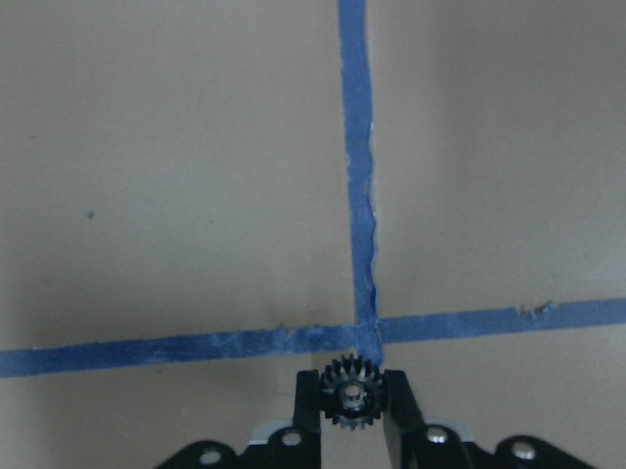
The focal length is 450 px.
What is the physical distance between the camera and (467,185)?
0.526 ft

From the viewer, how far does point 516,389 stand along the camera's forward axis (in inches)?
6.82

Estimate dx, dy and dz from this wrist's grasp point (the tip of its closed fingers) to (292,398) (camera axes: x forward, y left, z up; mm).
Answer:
(9, 21, -3)

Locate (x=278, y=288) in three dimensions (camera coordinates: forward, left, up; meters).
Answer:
(0.163, 0.013, -0.019)

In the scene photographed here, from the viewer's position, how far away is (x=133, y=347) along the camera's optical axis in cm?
16.4

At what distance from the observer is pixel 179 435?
170 mm

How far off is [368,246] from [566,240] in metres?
0.073

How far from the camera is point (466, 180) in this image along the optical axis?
6.30 inches

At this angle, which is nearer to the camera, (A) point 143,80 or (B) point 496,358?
(A) point 143,80

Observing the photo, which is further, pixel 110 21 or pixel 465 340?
pixel 465 340

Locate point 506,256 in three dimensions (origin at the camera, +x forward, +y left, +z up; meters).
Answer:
(0.165, -0.069, -0.007)

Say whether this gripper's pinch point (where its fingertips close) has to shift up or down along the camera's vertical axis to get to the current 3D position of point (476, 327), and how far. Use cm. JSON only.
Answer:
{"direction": "up", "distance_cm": 2.3}

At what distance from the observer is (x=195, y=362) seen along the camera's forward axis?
166 mm

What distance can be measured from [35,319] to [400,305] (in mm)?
131

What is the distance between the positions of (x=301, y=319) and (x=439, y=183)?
2.73 inches

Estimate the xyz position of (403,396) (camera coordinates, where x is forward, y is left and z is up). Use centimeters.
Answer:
(13.2, -2.6, -4.7)

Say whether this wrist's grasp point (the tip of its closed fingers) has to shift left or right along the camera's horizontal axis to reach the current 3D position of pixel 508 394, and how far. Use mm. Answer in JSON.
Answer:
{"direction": "right", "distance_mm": 61}

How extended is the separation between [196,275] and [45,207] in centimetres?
5.6

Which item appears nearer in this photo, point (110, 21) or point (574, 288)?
point (110, 21)

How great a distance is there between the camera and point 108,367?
16.5 centimetres

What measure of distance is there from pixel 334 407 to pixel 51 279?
10.7 cm

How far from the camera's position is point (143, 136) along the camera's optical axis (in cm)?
15.3

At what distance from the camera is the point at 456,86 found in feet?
0.508

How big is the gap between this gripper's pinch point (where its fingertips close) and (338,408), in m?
0.027

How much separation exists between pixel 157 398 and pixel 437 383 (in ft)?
0.342
